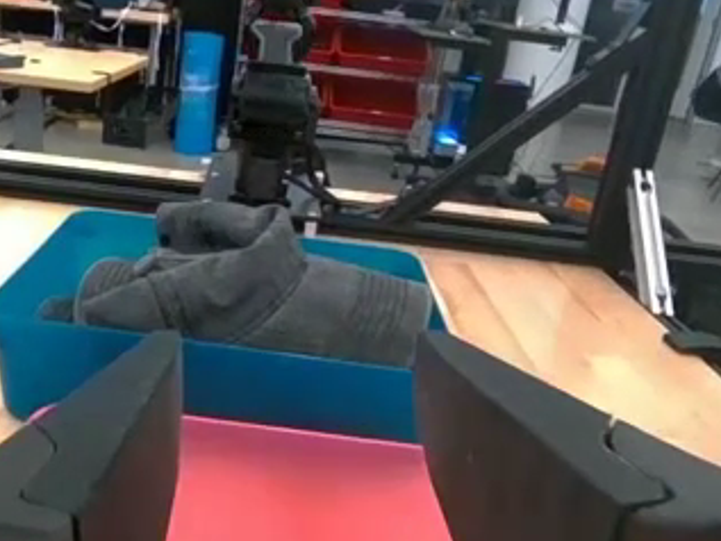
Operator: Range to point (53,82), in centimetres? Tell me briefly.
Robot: 189.9 cm or so.
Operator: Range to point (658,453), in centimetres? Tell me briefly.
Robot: 7.4 cm or so.
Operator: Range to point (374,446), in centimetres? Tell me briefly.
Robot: 34.3 cm or so.
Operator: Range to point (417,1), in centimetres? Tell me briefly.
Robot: 379.4 cm or so.
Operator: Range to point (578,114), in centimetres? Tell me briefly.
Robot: 83.8 cm or so.
